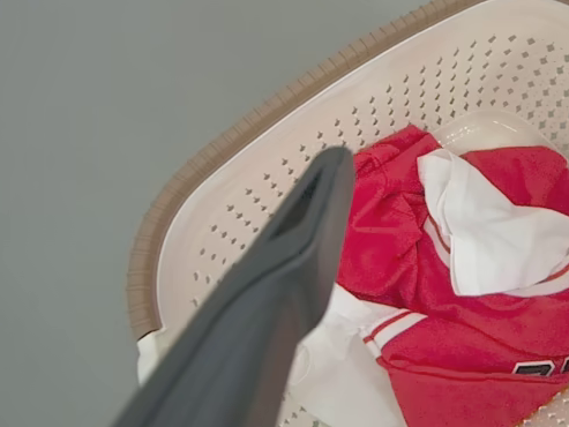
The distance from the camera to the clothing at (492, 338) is 304 mm.
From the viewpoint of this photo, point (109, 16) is 422 mm away.
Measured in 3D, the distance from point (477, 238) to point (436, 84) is 93 mm.
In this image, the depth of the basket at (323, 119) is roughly 285 mm.
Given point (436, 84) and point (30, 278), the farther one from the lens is point (30, 278).
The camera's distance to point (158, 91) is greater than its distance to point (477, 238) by 93 mm.
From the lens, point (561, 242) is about 308 mm away.
